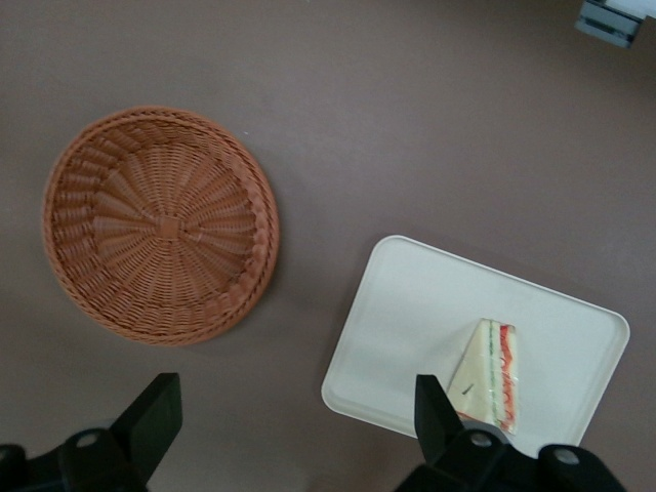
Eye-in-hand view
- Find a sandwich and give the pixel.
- [492, 374]
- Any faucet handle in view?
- no
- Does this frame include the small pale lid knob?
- no
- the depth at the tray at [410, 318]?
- 0.551 metres
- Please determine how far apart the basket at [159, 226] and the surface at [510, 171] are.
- 0.472 metres
